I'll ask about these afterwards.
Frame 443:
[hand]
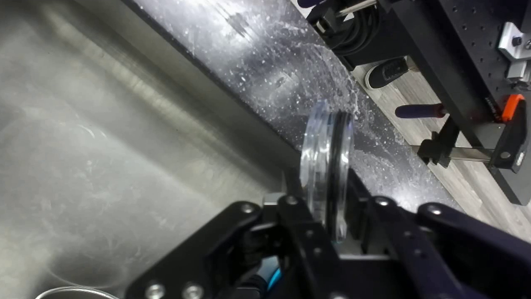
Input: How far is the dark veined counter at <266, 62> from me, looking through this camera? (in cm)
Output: 23.2 centimetres
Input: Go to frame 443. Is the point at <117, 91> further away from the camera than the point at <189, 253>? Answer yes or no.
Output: yes
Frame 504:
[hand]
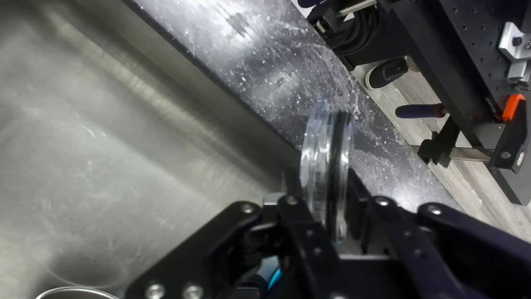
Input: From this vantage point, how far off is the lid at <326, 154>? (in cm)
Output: 15.1 centimetres
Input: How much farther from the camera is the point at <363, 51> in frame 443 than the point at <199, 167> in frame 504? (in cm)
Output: 10.7 centimetres
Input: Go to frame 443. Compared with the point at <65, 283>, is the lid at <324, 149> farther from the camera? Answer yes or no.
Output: no
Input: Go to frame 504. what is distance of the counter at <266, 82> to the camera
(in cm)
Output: 23.4 centimetres
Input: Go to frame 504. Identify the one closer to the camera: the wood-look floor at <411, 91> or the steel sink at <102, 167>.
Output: the steel sink
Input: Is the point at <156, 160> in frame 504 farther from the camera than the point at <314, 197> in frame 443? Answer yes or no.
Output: yes
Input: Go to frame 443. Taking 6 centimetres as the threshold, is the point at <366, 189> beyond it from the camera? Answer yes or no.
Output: yes
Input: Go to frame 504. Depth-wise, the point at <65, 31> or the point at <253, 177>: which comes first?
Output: the point at <65, 31>
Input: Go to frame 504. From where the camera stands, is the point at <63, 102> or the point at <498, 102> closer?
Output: the point at <63, 102>
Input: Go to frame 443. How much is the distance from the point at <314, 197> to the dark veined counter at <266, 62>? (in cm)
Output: 12.3 centimetres
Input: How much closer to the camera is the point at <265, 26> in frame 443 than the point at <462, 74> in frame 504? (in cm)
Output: 13.8 centimetres
